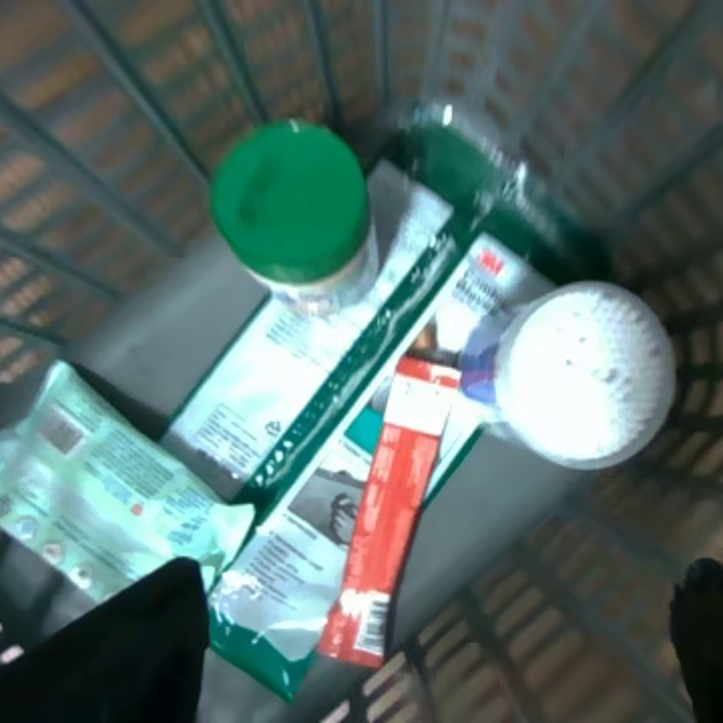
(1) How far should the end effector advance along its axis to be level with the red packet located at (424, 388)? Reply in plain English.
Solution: Looks like 23 cm.
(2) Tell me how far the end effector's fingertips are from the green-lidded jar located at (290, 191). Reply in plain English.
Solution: The gap is 22 cm.
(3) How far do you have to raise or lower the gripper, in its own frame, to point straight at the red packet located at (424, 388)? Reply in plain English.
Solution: Shift 9 cm down.
